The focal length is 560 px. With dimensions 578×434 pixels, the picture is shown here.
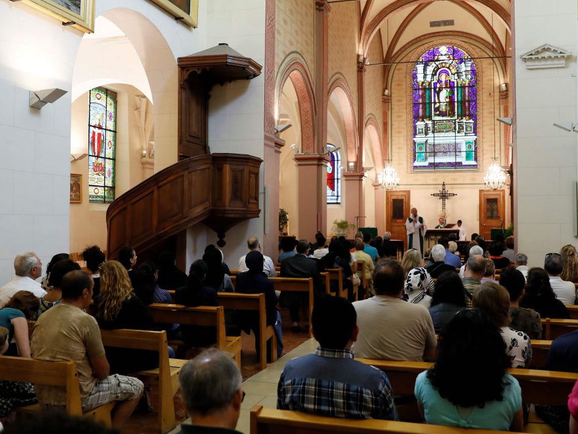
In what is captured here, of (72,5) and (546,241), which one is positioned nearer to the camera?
(72,5)

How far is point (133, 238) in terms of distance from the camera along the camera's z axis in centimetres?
832

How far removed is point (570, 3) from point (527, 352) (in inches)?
322

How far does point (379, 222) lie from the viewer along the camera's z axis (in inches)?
872

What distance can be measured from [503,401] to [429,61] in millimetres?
22500

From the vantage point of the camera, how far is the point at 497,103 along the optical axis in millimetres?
21910

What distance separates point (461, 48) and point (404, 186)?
607 centimetres

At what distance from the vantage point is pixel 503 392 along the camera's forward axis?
2011 millimetres

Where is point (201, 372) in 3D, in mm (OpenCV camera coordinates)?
(-251, 448, 1639)

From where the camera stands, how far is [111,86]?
1513cm

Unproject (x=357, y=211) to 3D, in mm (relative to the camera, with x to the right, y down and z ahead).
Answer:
(2200, -189, 17912)

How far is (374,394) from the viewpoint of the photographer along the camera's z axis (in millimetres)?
2115

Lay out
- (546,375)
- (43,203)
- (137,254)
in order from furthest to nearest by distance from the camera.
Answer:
(137,254), (43,203), (546,375)

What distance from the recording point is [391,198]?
74.2ft

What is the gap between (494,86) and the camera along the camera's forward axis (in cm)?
2198

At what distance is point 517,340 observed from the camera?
9.43ft

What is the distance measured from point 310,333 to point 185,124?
15.4ft

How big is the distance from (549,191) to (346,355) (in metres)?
7.96

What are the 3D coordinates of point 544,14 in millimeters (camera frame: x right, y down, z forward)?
(4286, -3402, 9139)

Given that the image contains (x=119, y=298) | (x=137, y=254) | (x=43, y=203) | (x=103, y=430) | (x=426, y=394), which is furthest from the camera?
(x=137, y=254)

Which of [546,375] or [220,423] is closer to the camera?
[220,423]

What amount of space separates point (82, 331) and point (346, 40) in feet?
48.2

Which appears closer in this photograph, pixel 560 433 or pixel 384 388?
pixel 384 388
